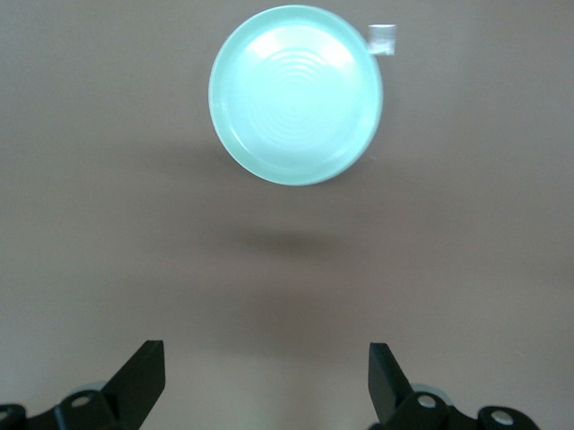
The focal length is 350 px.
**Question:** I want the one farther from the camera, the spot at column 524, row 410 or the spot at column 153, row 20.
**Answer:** The spot at column 524, row 410

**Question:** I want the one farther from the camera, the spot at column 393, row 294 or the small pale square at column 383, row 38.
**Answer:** The spot at column 393, row 294

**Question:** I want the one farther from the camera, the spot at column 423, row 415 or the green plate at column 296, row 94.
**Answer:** The green plate at column 296, row 94

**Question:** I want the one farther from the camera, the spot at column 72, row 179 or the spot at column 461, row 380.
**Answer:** The spot at column 461, row 380

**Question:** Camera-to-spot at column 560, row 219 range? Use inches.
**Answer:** 16.8 inches

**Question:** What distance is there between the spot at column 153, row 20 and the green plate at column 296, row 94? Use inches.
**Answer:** 6.6 inches

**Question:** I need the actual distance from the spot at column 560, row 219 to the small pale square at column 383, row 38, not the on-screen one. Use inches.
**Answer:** 12.3 inches

